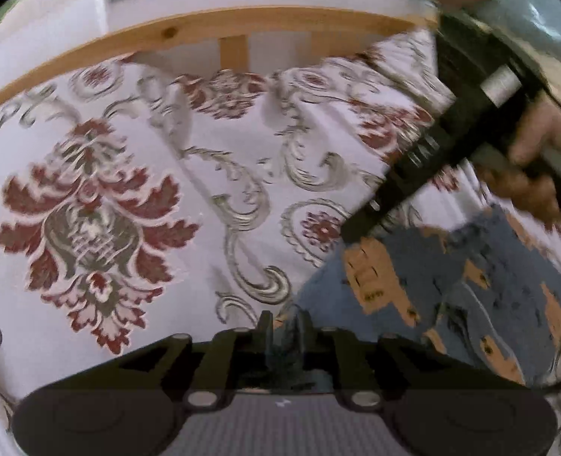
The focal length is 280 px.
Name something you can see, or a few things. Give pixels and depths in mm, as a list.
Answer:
- patterned bedcover [138,200]: 200 mm

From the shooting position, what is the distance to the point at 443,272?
0.22 metres

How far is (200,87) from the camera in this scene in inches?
13.04

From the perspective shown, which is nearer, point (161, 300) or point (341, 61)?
point (161, 300)

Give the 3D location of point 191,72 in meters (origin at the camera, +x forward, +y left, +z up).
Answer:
(0.386, 0.143, 0.254)

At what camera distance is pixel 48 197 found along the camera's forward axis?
0.506 ft

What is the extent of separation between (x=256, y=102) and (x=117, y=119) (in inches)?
7.29

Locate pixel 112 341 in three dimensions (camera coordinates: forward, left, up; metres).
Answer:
(0.141, 0.105, -0.068)

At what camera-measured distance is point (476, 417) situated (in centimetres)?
4.0

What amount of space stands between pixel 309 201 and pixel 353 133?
0.399ft

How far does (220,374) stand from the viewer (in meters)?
0.07

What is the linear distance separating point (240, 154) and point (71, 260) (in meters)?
0.20

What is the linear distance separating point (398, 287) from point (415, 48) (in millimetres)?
501

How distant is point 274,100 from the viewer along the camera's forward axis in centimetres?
35.8

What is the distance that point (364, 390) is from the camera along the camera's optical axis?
0.06m

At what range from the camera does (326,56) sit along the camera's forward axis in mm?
492

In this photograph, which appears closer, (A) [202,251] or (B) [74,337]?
(B) [74,337]

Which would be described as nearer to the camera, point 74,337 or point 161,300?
point 74,337
